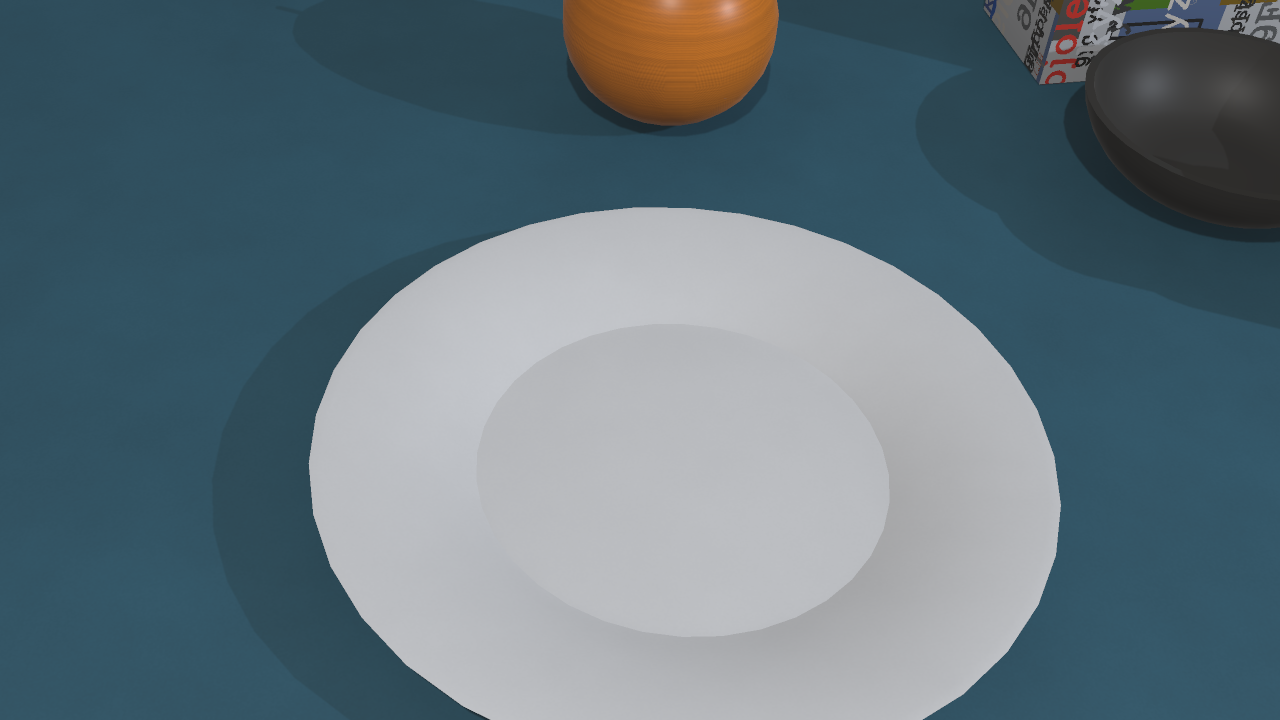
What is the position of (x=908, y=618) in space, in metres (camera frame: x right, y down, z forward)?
(0.065, 0.063, 0.335)

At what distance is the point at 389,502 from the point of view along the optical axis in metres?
0.352

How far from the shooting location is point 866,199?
474 mm

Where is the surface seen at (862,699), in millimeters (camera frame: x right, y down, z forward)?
(51, 78, 315)

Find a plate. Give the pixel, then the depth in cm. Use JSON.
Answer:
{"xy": [683, 477], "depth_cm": 37.3}

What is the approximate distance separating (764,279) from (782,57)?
147 millimetres

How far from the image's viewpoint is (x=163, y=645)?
0.332 meters

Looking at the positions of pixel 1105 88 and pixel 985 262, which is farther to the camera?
pixel 1105 88

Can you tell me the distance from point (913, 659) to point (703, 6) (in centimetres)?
22.8

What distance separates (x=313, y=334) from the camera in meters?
0.412

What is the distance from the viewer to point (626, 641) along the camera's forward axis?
0.332 m

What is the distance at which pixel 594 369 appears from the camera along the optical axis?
40.1 cm

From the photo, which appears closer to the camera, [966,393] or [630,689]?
[630,689]

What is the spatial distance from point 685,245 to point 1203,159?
20.2cm

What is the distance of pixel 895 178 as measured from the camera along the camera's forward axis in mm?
483

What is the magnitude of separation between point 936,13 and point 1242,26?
0.117 metres

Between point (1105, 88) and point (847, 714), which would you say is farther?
point (1105, 88)

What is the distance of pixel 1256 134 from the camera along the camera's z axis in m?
0.504
